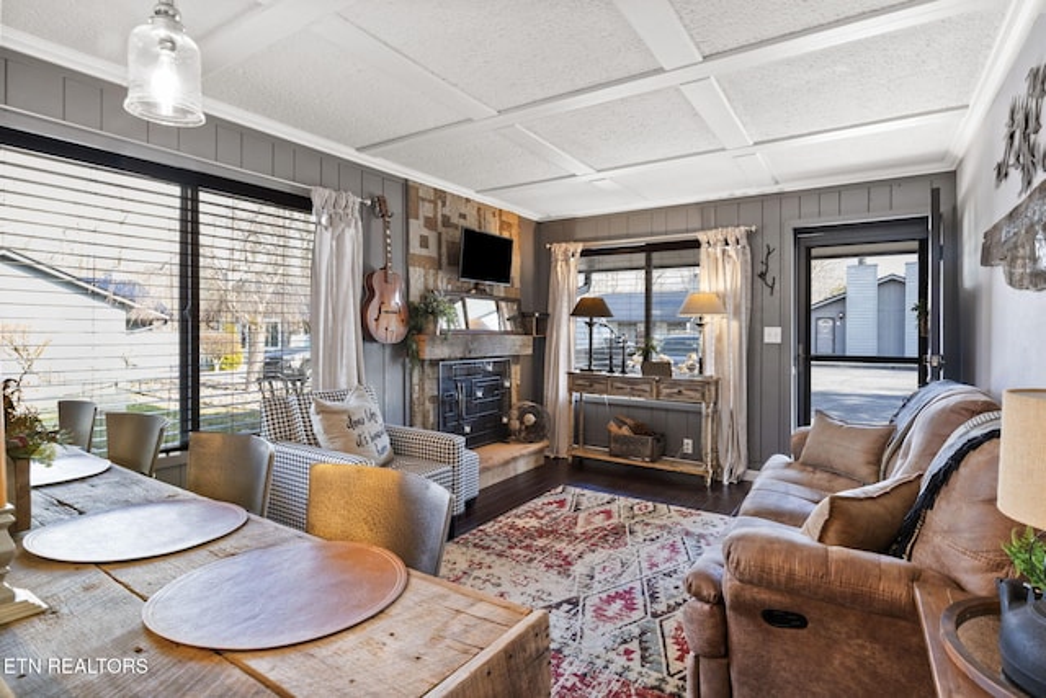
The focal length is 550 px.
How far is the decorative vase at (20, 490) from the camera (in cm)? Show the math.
Edge pixels: (18, 457), (19, 533)
Real span ≈ 18.5 cm
Span in the image = √((19 − 18)² + (533 − 457)²) = 76 px
Depth = focal length × real span / span in the image = 550 × 18.5 / 76 = 133.9 cm
